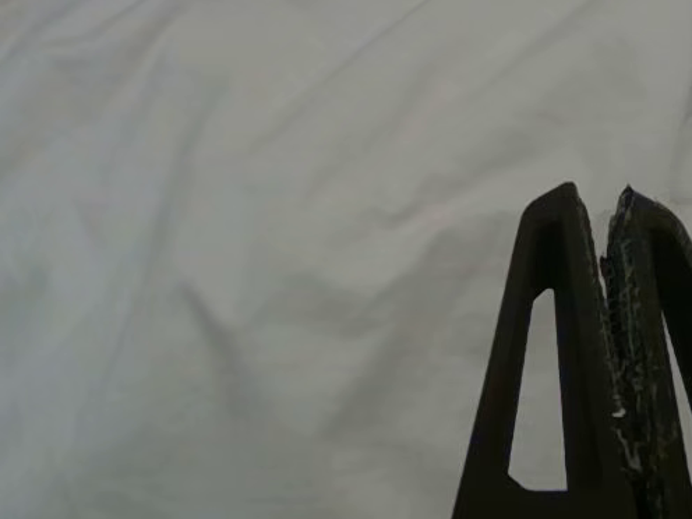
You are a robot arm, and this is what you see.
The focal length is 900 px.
The spot at (395,21) and the spot at (331,360) differ in depth, and the closer of them is the spot at (331,360).
The range from the camera to the spot at (182,98) is 36.9 centimeters.
Seen from the camera, the spot at (396,498) lies at a depth of 32.3 centimeters.
From the look of it, the spot at (360,36) is 36.6 centimeters from the camera.
Of the spot at (367,357) and the spot at (120,197), the lower depth value goes to the spot at (367,357).
The straight-line distance between the spot at (120,197) and the spot at (331,360) is 12.2 centimeters.
